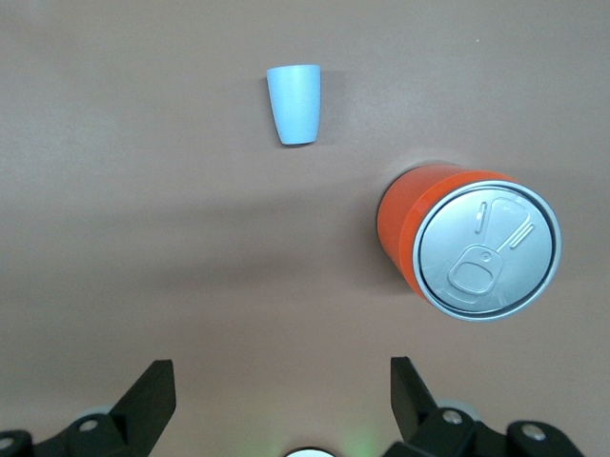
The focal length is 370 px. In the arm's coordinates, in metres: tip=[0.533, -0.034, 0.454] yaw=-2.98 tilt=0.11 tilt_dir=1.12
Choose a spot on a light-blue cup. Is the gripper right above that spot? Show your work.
Light-blue cup: at (293, 83)
Spot straight below the gripper: (315, 209)
Offset right in the picture ≈ -0.027 m
Offset up in the picture ≈ 0.189 m
Picture right, in the arm's axes = (cos(yaw), sin(yaw)) = (cos(-2.98), sin(-2.98)) = (-0.987, -0.161)
Picture up, in the arm's axes = (-sin(yaw), cos(yaw)) = (0.161, -0.987)
Move = offset right · picture right + offset up · picture up = -0.027 · (-0.987, -0.161) + 0.189 · (0.161, -0.987) = (0.057, -0.182) m
Goal = tip + move = (0.533, -0.034) + (0.057, -0.182) = (0.590, -0.216) m
Distance to move = √(0.057² + (-0.182)²) = 0.191 m
Lined up (within 0.02 m)? 0.191 ≥ 0.02, so no
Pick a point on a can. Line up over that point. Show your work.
Can: at (471, 237)
Spot straight below the gripper: (315, 209)
Offset right in the picture ≈ 0.180 m
Offset up in the picture ≈ -0.001 m
Picture right, in the arm's axes = (cos(yaw), sin(yaw)) = (cos(-2.98), sin(-2.98)) = (-0.987, -0.161)
Picture up, in the arm's axes = (-sin(yaw), cos(yaw)) = (0.161, -0.987)
Move = offset right · picture right + offset up · picture up = 0.180 · (-0.987, -0.161) + (-0.001) · (0.161, -0.987) = (-0.178, -0.028) m
Goal = tip + move = (0.533, -0.034) + (-0.178, -0.028) = (0.355, -0.062) m
Distance to move = √((-0.178)² + (-0.028)²) = 0.180 m
Lined up before the move (within 0.02 m)? 0.180 ≥ 0.02, so no
